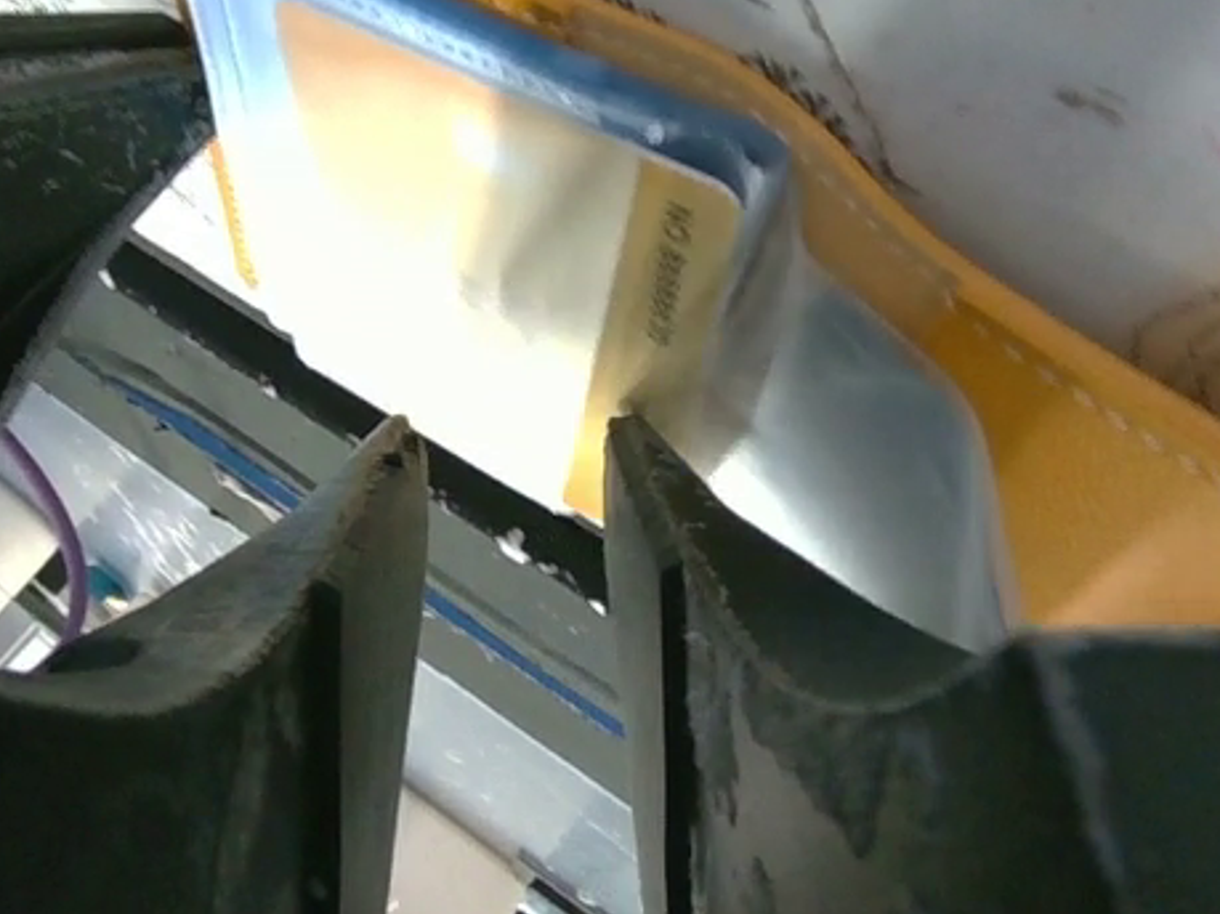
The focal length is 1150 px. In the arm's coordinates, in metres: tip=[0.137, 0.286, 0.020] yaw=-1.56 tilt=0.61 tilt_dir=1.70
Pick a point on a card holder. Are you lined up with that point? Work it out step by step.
Card holder: pixel (1170, 530)
Going straight down, the gripper lands at: (551, 392)
Offset right in the image ≈ 0.066 m
Offset up in the image ≈ 0.035 m (as if seen from straight overhead; perspective puts the point's pixel below the landing spot)
Image right, in the arm's axes = (cos(yaw), sin(yaw)) = (cos(-1.56), sin(-1.56)) = (0.011, -1.000)
Image up, in the arm's axes = (-sin(yaw), cos(yaw)) = (1.000, 0.011)
Move = offset right × image right + offset up × image up = 0.066 × (0.011, -1.000) + 0.035 × (1.000, 0.011) = (0.036, -0.066) m
Target = tip + move = (0.137, 0.286) + (0.036, -0.066) = (0.173, 0.220) m
Length of the move = √(0.036² + (-0.066)²) = 0.075 m
Lined up (within 0.02 m)? 0.075 ≥ 0.02, so no
